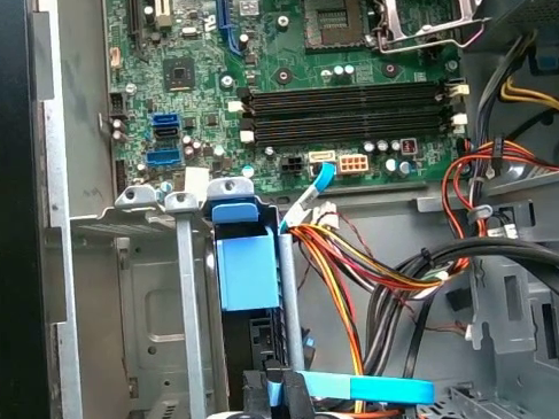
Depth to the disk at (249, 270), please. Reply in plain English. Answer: 17.9 cm or so.
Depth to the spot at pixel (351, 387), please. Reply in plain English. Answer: 16.4 cm or so.
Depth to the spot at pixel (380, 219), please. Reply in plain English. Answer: 33.1 cm or so.
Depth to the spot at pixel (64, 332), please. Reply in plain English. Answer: 14.8 cm or so.
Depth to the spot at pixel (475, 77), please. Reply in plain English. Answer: 34.3 cm or so.
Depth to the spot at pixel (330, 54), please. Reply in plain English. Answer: 32.7 cm or so.
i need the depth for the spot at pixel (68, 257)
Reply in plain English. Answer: 15.1 cm from the camera.
